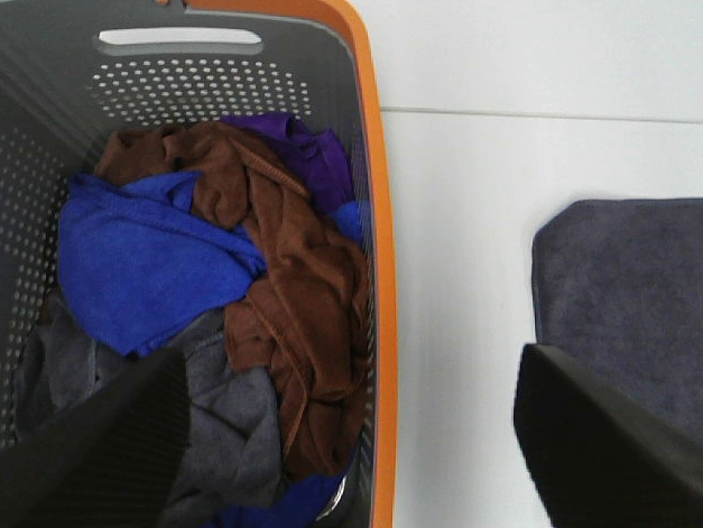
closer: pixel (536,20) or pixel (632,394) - Pixel (632,394).
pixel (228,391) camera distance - 36.8 cm.
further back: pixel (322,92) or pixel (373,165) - Pixel (322,92).
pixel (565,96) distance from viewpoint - 53.0 cm.
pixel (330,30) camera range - 34.6 cm.
